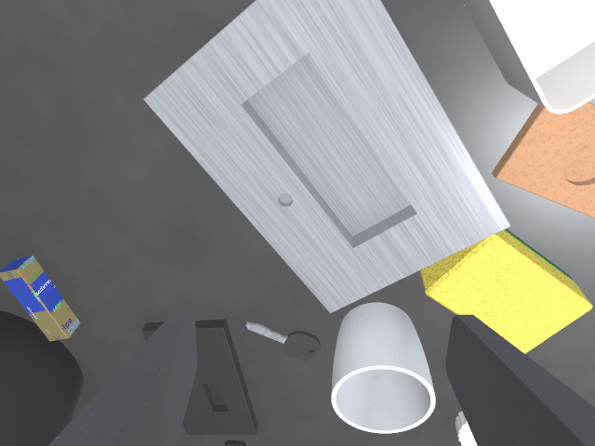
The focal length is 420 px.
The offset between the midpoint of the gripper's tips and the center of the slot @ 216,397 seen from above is 0.247 metres.
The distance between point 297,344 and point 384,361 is 0.096 metres.
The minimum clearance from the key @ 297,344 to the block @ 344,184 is 0.061 metres.
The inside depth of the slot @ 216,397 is 0.006 metres.
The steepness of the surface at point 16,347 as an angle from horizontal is 79°.
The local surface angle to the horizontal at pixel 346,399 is 89°.
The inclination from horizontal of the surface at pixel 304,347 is 2°.
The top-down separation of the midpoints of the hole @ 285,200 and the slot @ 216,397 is 0.223 metres.
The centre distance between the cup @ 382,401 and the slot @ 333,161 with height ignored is 0.157 metres.
